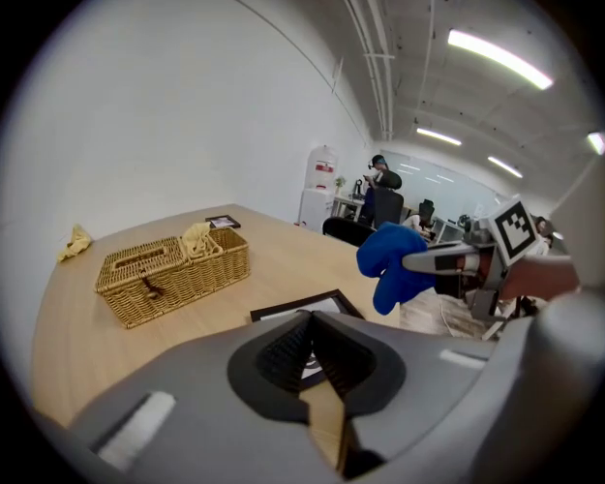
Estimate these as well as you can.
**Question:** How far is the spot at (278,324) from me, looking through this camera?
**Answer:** 8.4 cm

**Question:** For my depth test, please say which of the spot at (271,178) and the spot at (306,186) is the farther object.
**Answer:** The spot at (306,186)

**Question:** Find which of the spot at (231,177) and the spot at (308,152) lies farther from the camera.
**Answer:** The spot at (308,152)

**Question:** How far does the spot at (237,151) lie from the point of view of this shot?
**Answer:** 82.5 cm

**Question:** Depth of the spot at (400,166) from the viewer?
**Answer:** 397.5 cm

